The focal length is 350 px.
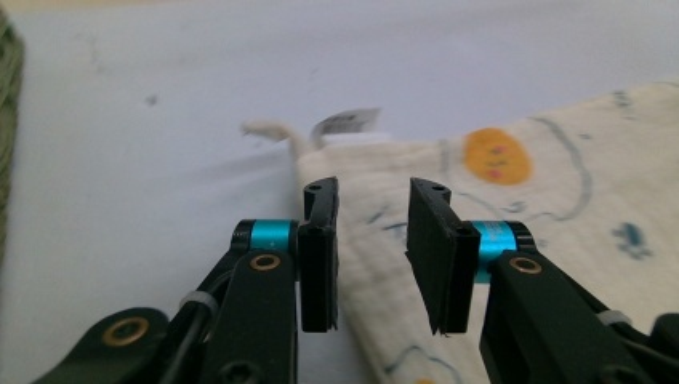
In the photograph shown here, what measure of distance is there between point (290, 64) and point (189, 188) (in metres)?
0.10

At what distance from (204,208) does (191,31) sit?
0.420 ft

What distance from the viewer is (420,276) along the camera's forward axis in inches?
3.62

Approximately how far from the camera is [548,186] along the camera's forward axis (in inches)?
6.46

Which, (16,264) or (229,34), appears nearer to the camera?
(16,264)

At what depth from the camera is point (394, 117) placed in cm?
18.0

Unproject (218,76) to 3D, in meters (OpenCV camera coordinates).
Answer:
(-0.064, -0.062, 0.184)

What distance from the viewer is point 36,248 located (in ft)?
0.39

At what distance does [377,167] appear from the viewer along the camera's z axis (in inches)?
6.07

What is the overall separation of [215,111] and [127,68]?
58 millimetres

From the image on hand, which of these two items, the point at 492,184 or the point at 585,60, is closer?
the point at 492,184

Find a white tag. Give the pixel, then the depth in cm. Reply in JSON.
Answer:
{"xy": [345, 122], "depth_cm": 17.4}

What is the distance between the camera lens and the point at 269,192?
0.473ft

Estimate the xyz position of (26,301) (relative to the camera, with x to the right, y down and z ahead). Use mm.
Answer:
(-100, 35, 110)

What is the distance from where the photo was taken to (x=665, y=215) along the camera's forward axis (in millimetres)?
162

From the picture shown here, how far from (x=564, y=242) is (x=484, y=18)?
0.18 meters

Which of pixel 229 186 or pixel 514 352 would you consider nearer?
pixel 514 352

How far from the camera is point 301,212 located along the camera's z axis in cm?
13.4
